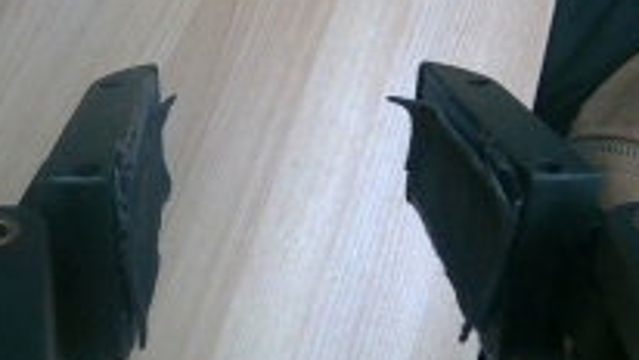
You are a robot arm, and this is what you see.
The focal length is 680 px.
(1) In three-dimensional space, how far apart are the surface at (376, 7) and the surface at (597, 4)? Give it in centimeters.
Solution: approximately 18.1 cm
(2) In the actual world, the surface at (150, 358) is how far from the surface at (17, 252)? Give it in centimeters.
Solution: approximately 14.8 cm
(3) Does the camera see the surface at (20, 169) from a shorter distance than the surface at (597, 4)?
Solution: yes
(4) Between the surface at (150, 358) and the surface at (17, 252), what's closest to the camera?
Solution: the surface at (17, 252)
